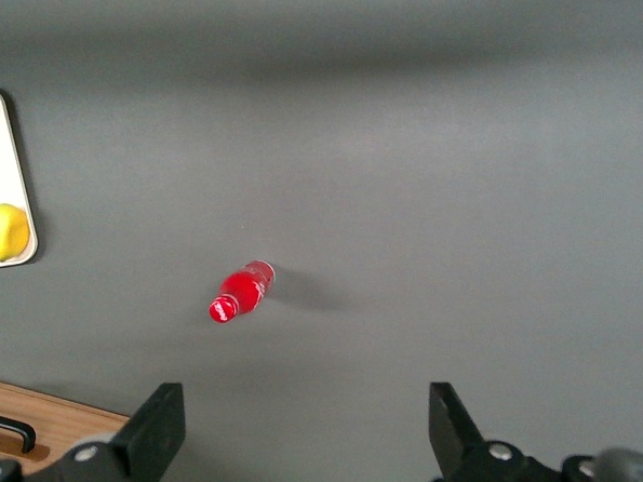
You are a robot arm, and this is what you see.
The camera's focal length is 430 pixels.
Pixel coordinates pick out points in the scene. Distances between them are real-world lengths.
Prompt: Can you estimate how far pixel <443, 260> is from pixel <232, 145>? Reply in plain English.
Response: Pixel <443, 260> lies at a distance from pixel <232, 145> of about 35.1 cm.

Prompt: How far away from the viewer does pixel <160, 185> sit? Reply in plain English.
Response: The estimated depth of pixel <160, 185> from the camera is 63.6 cm.

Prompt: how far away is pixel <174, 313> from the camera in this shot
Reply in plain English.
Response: From where the picture was taken, pixel <174, 313> is about 66.3 cm away.

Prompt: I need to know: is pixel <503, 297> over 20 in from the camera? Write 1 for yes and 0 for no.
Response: 1

